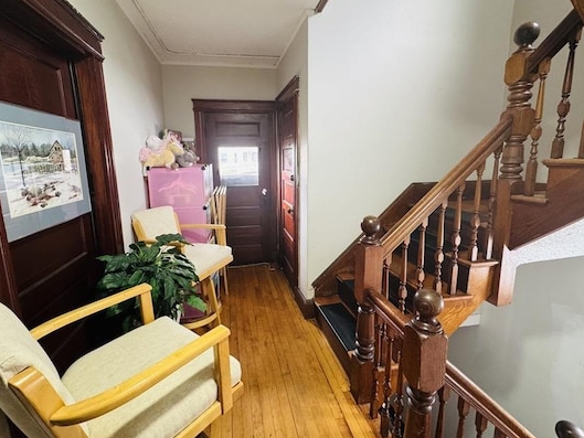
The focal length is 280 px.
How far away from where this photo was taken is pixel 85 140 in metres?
1.51

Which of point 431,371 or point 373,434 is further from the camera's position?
point 373,434

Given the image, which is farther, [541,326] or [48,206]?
[541,326]

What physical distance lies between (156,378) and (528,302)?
9.18ft

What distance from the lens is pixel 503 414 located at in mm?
1172

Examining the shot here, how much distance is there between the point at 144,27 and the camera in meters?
2.20

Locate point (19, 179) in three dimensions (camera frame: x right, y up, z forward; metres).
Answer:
(-1.06, 0.16, 1.02)

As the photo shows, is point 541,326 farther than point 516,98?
Yes

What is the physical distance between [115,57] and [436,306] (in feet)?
7.51

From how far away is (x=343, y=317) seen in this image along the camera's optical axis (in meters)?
2.29

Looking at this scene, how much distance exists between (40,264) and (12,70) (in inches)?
32.4

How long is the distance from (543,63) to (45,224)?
2.44 metres

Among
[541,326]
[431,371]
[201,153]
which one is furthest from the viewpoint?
[201,153]

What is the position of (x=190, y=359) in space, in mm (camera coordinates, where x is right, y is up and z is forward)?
(-306, -415, 838)

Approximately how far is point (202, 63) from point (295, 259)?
248 centimetres

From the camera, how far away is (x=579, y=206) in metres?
1.30

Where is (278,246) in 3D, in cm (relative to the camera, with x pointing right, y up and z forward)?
(-19, -35, 370)

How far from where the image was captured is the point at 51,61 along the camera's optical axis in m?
1.29

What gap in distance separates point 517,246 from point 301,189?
1533 millimetres

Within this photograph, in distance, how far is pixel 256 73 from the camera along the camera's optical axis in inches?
129

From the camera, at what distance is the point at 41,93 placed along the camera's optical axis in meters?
1.22

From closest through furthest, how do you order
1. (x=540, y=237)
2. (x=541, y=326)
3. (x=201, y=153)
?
(x=540, y=237) < (x=541, y=326) < (x=201, y=153)

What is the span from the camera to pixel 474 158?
154cm
